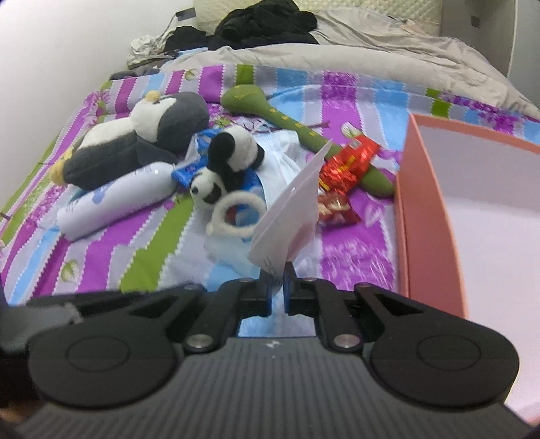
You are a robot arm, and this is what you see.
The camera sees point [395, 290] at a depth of 8.3 inches.
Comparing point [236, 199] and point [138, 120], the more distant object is point [138, 120].
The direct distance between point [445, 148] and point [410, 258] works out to 6.2 inches.
